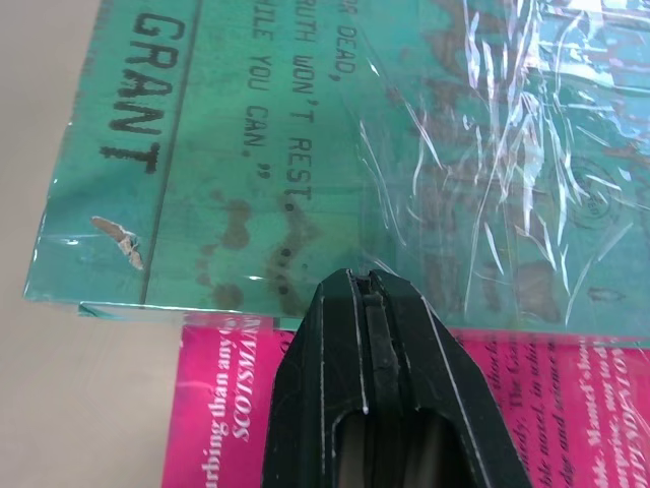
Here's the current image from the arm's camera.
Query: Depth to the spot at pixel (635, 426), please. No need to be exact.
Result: roughly 124 millimetres
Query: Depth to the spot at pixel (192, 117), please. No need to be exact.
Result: roughly 114 millimetres
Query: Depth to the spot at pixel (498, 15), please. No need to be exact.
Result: roughly 136 millimetres
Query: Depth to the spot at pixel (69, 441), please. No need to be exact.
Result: roughly 122 millimetres
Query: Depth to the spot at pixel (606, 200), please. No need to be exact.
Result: roughly 120 millimetres
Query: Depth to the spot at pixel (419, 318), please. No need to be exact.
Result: roughly 70 millimetres
